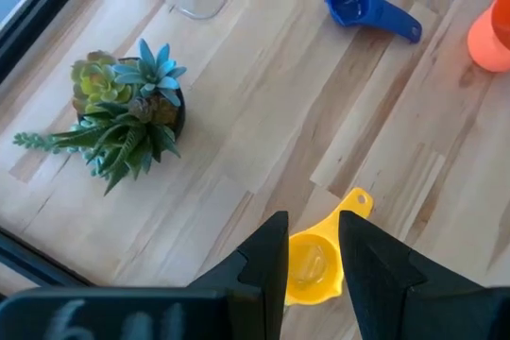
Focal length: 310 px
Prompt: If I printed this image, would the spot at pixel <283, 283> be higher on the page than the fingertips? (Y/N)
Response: N

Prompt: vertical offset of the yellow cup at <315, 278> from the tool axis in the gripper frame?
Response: down 16.4 cm

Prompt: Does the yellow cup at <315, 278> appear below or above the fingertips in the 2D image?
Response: below

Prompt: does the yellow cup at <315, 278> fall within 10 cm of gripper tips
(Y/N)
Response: N

